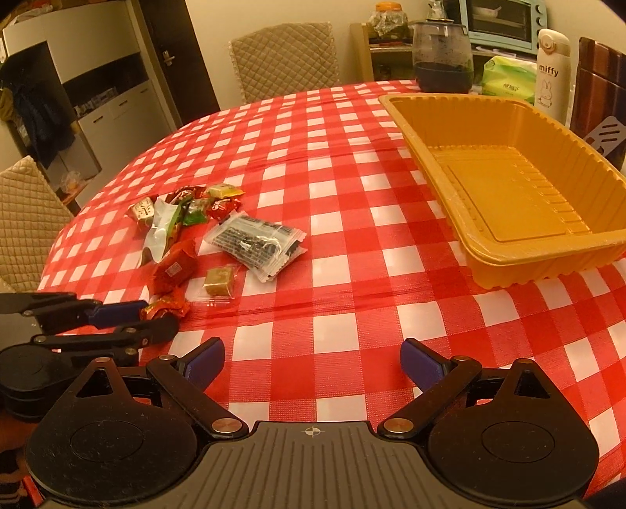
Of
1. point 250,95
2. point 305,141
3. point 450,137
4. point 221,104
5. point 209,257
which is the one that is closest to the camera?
point 209,257

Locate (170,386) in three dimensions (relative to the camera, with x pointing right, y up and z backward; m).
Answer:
(-0.040, -0.032, -0.071)

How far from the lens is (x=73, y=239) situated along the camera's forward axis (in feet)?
1.192

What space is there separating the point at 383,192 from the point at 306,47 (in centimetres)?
106.3

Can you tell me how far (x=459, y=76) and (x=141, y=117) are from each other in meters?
2.854

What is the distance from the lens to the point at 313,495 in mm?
39

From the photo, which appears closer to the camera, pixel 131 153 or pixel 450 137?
pixel 450 137

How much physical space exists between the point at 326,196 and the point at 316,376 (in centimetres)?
18.0

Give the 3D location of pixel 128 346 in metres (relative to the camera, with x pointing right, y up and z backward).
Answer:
(-0.113, -0.047, -0.151)

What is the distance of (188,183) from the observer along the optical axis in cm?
37.1

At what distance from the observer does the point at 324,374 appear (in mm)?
165

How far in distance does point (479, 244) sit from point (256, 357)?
0.146 meters

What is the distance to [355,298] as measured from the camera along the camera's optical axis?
7.75 inches

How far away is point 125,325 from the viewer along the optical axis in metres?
0.165

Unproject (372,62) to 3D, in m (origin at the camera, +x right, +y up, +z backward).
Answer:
(0.286, 0.978, -1.101)

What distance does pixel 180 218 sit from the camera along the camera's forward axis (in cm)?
28.7

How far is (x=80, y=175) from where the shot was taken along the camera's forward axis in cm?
166.7

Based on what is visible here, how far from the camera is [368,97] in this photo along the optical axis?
474mm

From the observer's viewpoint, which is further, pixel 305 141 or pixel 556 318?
pixel 305 141

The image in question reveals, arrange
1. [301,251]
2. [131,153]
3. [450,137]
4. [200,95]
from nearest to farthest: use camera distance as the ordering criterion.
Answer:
[301,251]
[450,137]
[131,153]
[200,95]

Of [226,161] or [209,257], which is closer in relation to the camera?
[209,257]

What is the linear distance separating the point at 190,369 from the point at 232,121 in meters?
0.580

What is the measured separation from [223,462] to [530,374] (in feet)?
0.285
